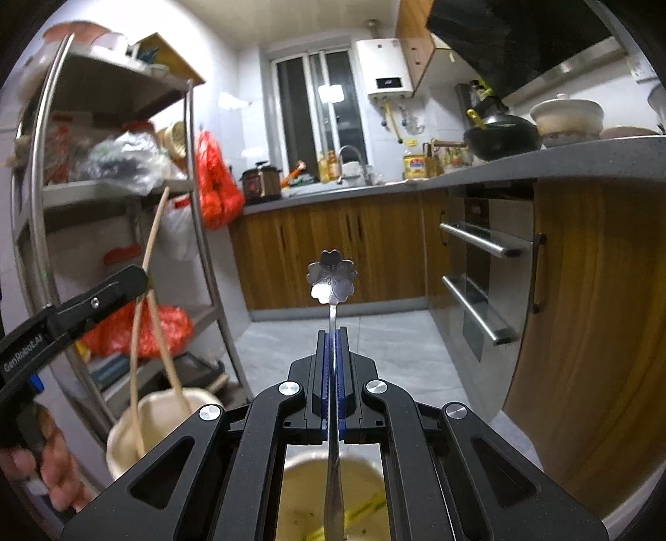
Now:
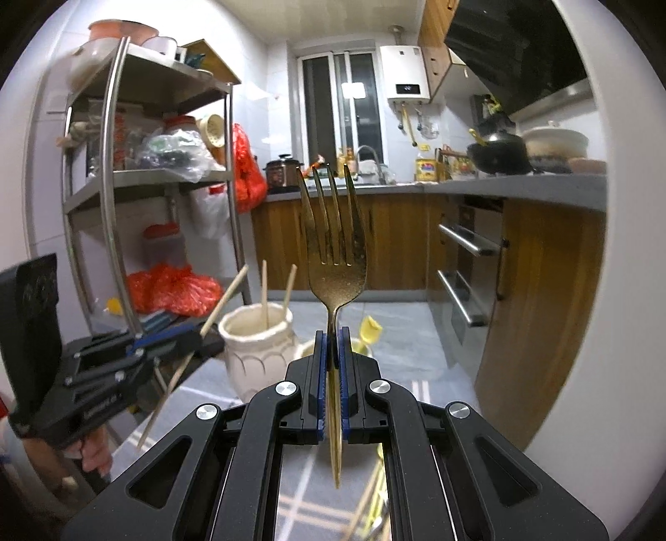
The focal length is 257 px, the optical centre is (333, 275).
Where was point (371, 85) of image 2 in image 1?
[350, 83]
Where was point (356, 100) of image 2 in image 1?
[335, 103]
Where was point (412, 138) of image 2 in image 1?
[397, 135]
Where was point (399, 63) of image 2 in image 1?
[377, 57]
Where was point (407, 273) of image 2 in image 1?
[404, 280]
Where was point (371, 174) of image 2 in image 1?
[356, 177]
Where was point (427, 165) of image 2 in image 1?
[416, 161]
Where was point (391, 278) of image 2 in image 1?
[387, 287]
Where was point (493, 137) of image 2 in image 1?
[493, 120]
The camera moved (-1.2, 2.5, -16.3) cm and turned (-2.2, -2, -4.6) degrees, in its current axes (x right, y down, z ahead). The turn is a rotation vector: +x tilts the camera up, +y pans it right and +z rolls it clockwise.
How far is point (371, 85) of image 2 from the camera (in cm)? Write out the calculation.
In image 1: (350, 83)
Lens distortion: too large to triangulate
Depth by eye ~ 187.5 cm
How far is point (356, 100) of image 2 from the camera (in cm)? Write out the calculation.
In image 1: (335, 103)
Lens distortion: too large to triangulate
Depth by eye ~ 195.2 cm
